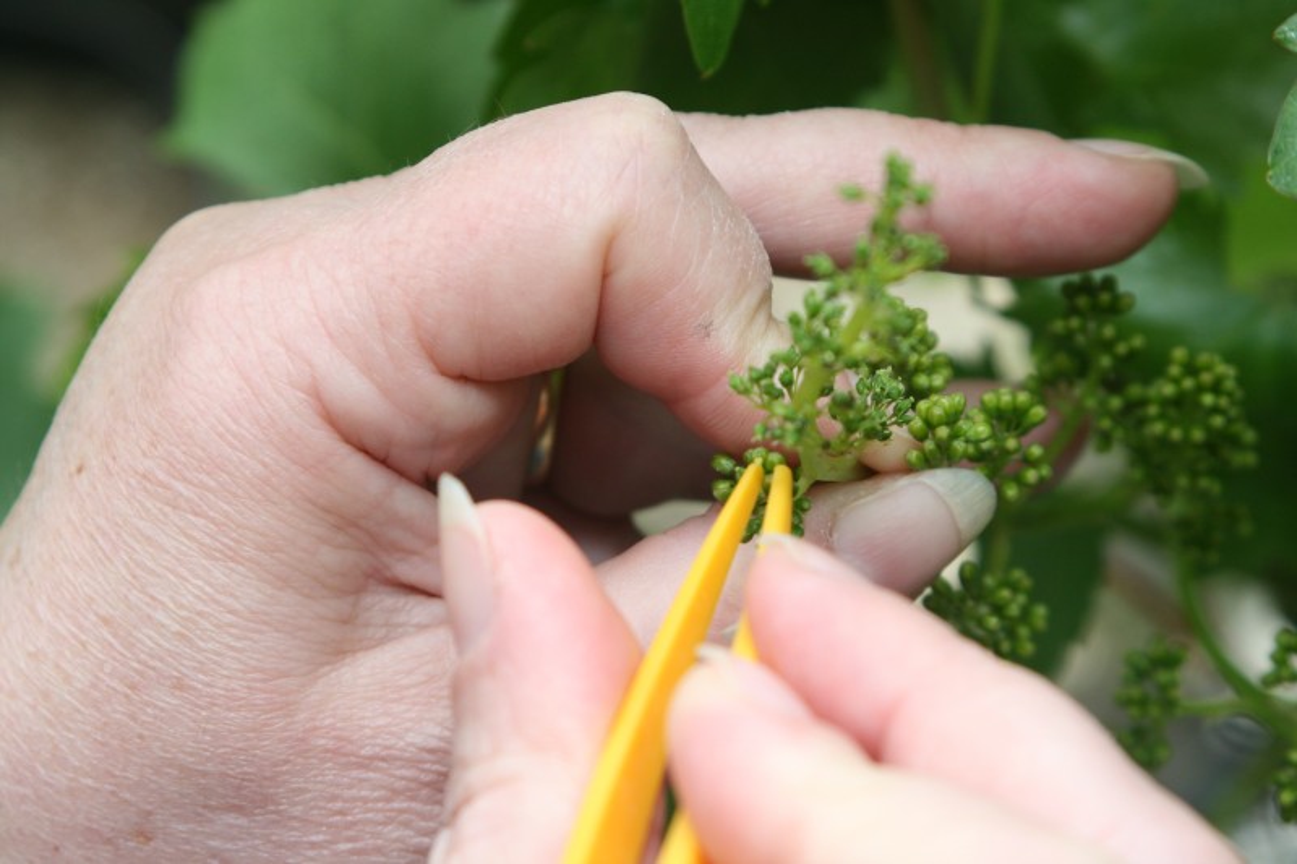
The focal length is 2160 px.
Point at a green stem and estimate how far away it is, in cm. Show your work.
Position in the image: (813, 401)
Endpoints: (801, 493), (861, 292)
Size in pixels = sqrt((861 - 801)^2 + (493 - 292)^2) = 210 px
True size ≈ 2.4 cm
Distance from the camera = focal length * true size / size in pixels = 2160 * 2.4 / 210 = 24.7 cm
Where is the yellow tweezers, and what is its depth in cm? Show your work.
Position in the image: (654, 686)
Endpoints: (599, 861), (757, 466)
Size in pixels = sqrt((757 - 599)^2 + (861 - 466)^2) = 425 px
True size ≈ 4.4 cm
Distance from the camera = focal length * true size / size in pixels = 2160 * 4.4 / 425 = 22.4 cm
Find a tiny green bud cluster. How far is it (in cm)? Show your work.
Position in the image: (850, 350)
Endpoints: (759, 516), (921, 188)
Size in pixels = sqrt((921 - 759)^2 + (516 - 188)^2) = 366 px
True size ≈ 4.2 cm
Distance from the camera = focal length * true size / size in pixels = 2160 * 4.2 / 366 = 24.8 cm
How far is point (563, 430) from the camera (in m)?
0.360
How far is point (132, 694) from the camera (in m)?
0.286
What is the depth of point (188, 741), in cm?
28.7
